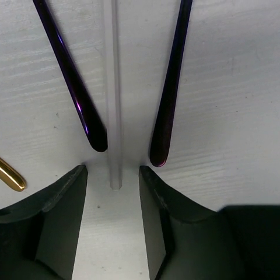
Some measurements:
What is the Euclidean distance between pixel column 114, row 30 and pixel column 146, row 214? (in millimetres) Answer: about 90 mm
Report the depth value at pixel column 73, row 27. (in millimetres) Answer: about 107 mm
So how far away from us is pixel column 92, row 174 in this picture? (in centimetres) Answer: about 14.9 cm
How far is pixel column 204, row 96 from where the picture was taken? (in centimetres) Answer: about 12.9 cm
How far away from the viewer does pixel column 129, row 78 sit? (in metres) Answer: about 0.121 m
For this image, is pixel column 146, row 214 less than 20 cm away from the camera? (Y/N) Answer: Y
